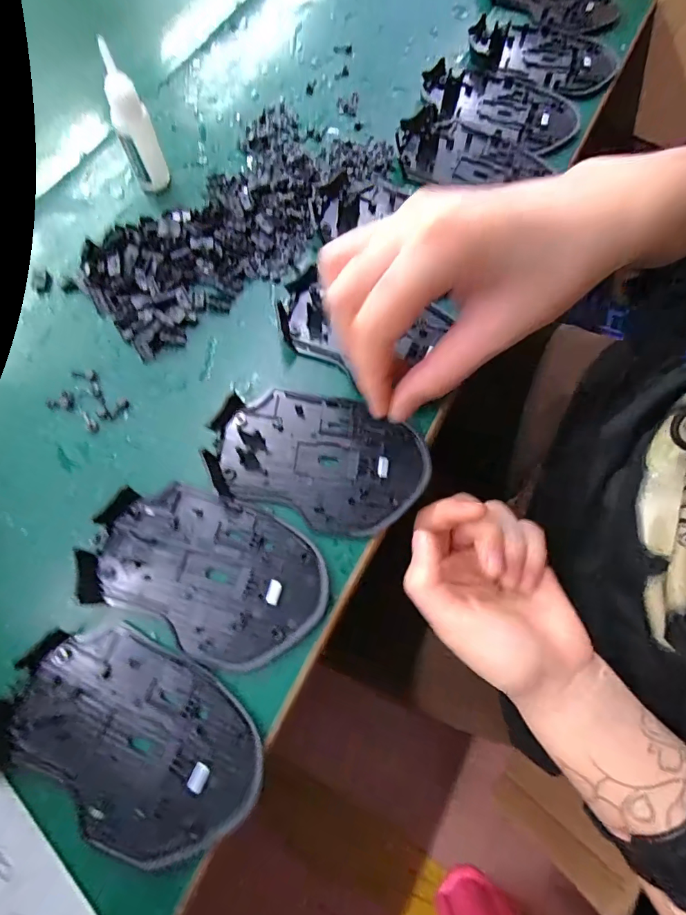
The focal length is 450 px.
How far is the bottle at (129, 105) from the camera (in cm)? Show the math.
Edge pixels: (97, 35), (164, 190)
True span ≈ 10.1 cm
Apparent span = √((164 − 97)² + (190 − 35)²) = 169 px
Depth = focal length × true span / apparent span = 450 × 10.1 / 169 = 26.9 cm
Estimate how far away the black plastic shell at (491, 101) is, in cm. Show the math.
Edge pixels: (422, 73), (577, 134)
True span ≈ 12.4 cm
Apparent span = √((577 − 422)² + (134 − 73)²) = 167 px
Depth = focal length × true span / apparent span = 450 × 12.4 / 167 = 33.4 cm
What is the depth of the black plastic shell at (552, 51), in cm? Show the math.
Edge pixels: (468, 38), (616, 76)
True span ≈ 12.1 cm
Apparent span = √((616 − 468)² + (76 − 38)²) = 153 px
Depth = focal length × true span / apparent span = 450 × 12.1 / 153 = 35.6 cm
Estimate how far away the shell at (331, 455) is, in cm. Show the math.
Edge pixels: (214, 417), (418, 500)
True span ≈ 11.8 cm
Apparent span = √((418 − 214)² + (500 − 417)²) = 220 px
Depth = focal length × true span / apparent span = 450 × 11.8 / 220 = 24.1 cm
